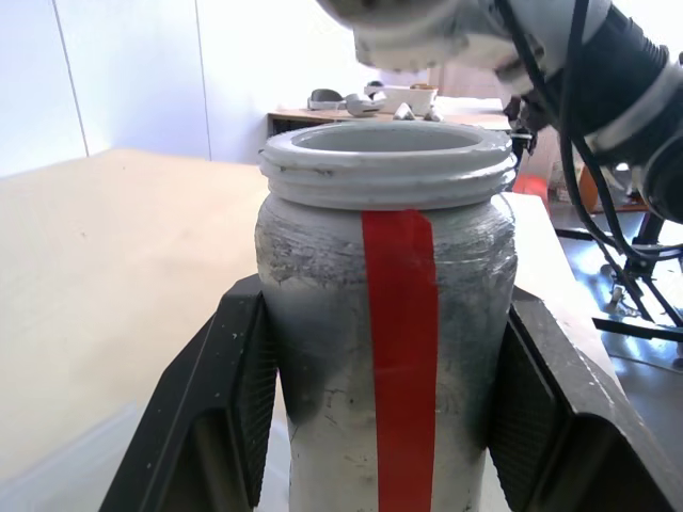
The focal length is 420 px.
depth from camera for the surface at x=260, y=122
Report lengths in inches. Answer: 43.2 in, roughly.
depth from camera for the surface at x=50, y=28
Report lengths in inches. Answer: 25.4 in, roughly.
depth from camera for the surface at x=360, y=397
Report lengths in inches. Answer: 2.6 in, roughly.
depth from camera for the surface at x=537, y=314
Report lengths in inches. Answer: 2.9 in, roughly.
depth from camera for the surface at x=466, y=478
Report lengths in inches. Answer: 3.1 in, roughly.
